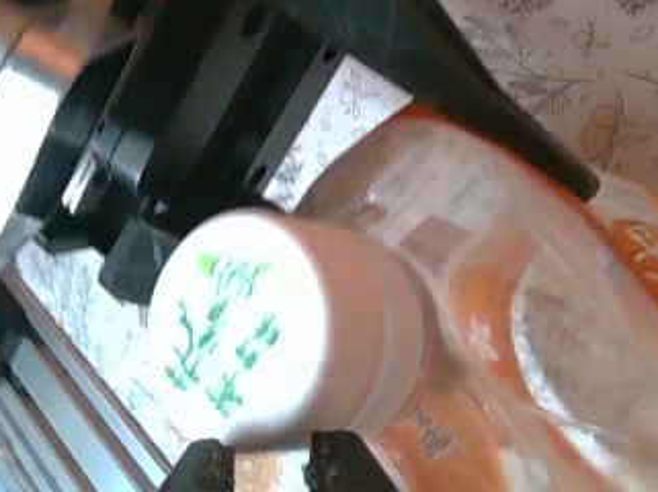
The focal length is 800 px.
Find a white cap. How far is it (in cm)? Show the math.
Location: (285, 320)
Edge pixels: (286, 216), (286, 447)
Size in the image = 447 - 216 = 231 px
Actual size ~ 2.7 cm
Distance = focal length * actual size / size in the image = 800 * 2.7 / 231 = 9.4 cm
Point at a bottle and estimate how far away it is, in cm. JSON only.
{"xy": [587, 400], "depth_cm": 12.1}
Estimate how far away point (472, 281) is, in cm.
13.5
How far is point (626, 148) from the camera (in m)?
0.266
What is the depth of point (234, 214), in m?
0.099
